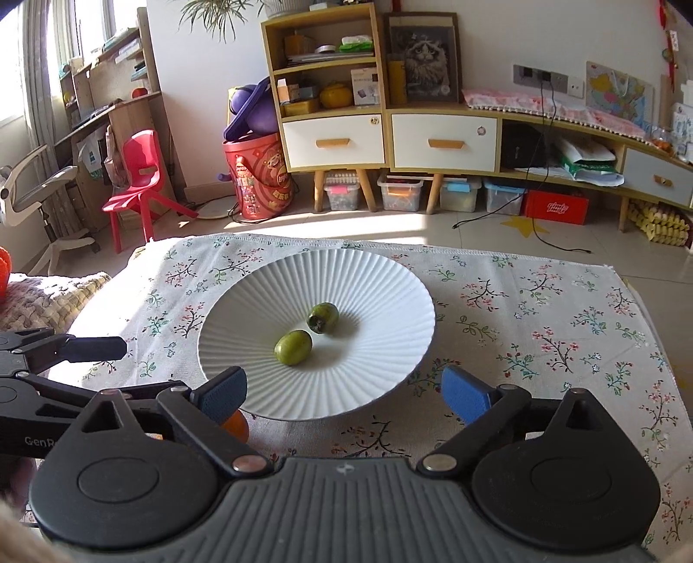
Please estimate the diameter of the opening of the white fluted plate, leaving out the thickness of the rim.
187 mm.
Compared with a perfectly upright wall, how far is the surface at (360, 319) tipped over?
64 deg.
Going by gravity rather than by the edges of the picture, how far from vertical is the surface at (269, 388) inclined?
63 deg.
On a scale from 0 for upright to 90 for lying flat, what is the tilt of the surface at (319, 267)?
62 deg.
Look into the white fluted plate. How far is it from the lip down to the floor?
36 mm.
